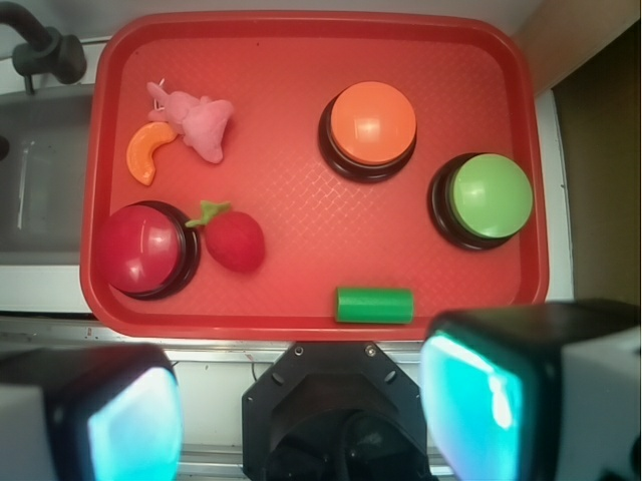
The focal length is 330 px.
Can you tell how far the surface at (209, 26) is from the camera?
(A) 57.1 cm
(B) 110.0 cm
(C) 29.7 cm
(C)
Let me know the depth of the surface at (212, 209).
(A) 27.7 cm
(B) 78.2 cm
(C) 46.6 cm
(A)
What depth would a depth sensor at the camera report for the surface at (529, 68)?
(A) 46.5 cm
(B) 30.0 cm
(B)
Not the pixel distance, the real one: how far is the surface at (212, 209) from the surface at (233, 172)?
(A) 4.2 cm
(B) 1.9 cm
(A)
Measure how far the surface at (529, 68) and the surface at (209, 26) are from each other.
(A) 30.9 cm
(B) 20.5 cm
(A)
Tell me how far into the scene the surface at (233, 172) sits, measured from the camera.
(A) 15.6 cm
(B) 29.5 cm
(B)
